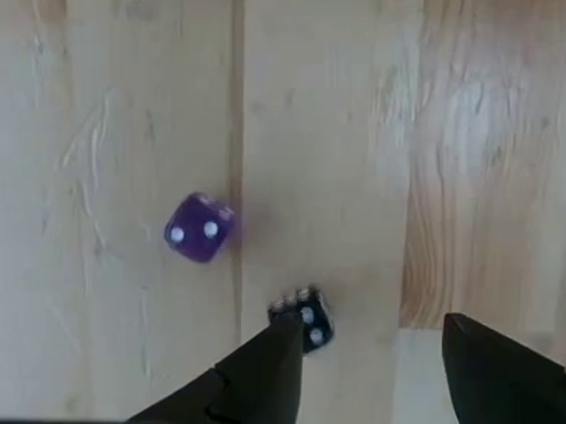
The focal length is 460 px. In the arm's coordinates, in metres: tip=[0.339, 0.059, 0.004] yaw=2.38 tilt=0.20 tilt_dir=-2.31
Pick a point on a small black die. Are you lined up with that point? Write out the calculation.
Small black die: pixel (304, 301)
Where the gripper would land: (370, 311)
Error right in the picture: about -0.018 m
Error up in the picture: about 0.004 m
Picture right, in the arm's axes = (cos(yaw), sin(yaw)) = (cos(2.38), sin(2.38)) = (-0.724, 0.690)
Picture up, in the arm's axes = (-sin(yaw), cos(yaw)) = (-0.690, -0.724)
Move = error right * picture right + error up * picture up = -0.018 * (-0.724, 0.690) + 0.004 * (-0.690, -0.724) = (0.010, -0.015) m
Target = tip + move = (0.339, 0.059) + (0.010, -0.015) = (0.349, 0.044) m
Length of the move = sqrt(0.010^2 + (-0.015)^2) = 0.018 m
Lined up (within 0.02 m)? 0.018 < 0.02, so yes
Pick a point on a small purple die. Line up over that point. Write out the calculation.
Small purple die: pixel (201, 222)
Where the gripper would land: (370, 311)
Error right in the picture: about -0.041 m
Error up in the picture: about 0.026 m
Picture right, in the arm's axes = (cos(yaw), sin(yaw)) = (cos(2.38), sin(2.38)) = (-0.724, 0.690)
Picture up, in the arm's axes = (-sin(yaw), cos(yaw)) = (-0.690, -0.724)
Move = error right * picture right + error up * picture up = -0.041 * (-0.724, 0.690) + 0.026 * (-0.690, -0.724) = (0.012, -0.047) m
Target = tip + move = (0.339, 0.059) + (0.012, -0.047) = (0.351, 0.012) m
Length of the move = sqrt(0.012^2 + (-0.047)^2) = 0.049 m
Lined up to begin with (within 0.02 m)? 0.049 >= 0.02, so no
